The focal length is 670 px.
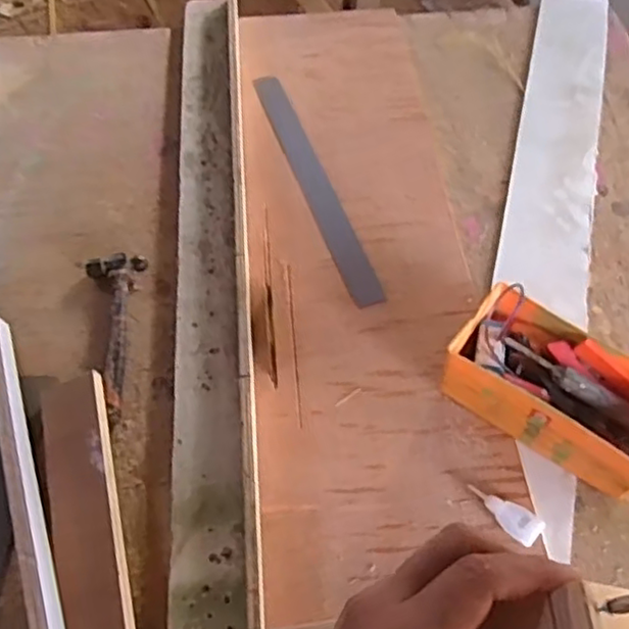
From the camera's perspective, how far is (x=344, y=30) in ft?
4.117

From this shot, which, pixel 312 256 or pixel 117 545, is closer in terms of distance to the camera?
pixel 117 545

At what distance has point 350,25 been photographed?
1.265 m

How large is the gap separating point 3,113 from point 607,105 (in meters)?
0.968

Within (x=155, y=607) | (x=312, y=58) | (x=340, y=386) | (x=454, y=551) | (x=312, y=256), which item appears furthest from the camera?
(x=312, y=58)

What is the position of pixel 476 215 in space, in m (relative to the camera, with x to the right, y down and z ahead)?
(0.227, -0.135, 0.954)

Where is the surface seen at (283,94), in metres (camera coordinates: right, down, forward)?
(-0.048, -0.346, 1.115)

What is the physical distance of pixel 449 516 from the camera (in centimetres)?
68.5

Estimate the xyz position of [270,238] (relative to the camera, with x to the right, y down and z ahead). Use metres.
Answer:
(-0.060, -0.101, 0.938)

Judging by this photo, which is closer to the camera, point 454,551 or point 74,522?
point 454,551

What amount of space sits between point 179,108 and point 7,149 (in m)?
0.269

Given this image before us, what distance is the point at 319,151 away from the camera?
105.2 cm

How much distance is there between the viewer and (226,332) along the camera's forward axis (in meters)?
0.825

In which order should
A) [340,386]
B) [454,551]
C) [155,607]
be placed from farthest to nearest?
[340,386], [155,607], [454,551]

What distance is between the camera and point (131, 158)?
41.42 inches

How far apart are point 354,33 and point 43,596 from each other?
1.048 meters

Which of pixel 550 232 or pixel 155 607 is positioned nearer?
pixel 155 607

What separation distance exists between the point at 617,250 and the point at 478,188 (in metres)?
0.212

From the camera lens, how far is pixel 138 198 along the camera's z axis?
3.295 feet

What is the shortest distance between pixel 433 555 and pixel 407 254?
675 millimetres

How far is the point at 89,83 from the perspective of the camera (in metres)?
1.178

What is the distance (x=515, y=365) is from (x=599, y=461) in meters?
0.139

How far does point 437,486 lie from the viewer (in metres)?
0.709
